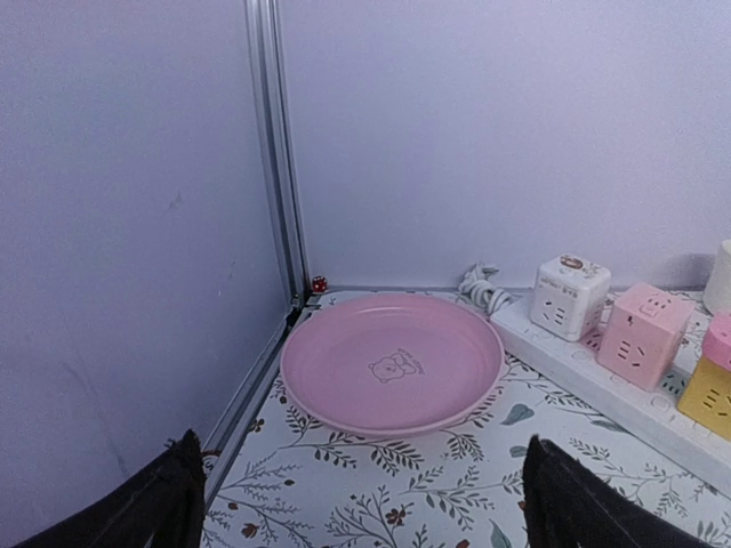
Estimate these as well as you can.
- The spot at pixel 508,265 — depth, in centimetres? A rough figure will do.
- 49 cm.
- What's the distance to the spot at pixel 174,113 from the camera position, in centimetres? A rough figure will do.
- 29 cm.
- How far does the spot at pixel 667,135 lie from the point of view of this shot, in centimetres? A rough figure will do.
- 37 cm.
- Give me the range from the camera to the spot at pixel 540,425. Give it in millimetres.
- 272 mm.
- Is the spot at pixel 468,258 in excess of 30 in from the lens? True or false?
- False.
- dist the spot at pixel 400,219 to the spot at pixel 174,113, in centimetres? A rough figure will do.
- 30 cm.
